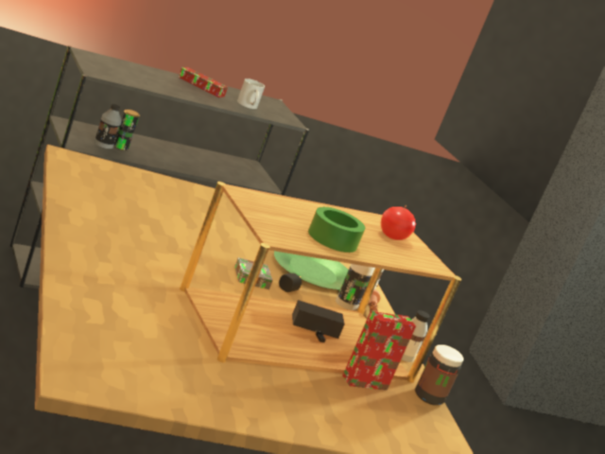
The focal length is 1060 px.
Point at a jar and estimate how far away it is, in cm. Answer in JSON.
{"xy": [439, 375], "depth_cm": 221.2}
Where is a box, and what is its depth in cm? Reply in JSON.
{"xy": [378, 350], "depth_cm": 216.9}
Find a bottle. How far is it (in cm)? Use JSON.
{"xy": [354, 287], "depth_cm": 251.4}
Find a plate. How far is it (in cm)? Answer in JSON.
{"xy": [314, 270], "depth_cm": 267.1}
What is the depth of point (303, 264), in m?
2.681
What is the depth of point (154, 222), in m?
2.591
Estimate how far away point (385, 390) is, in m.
2.227
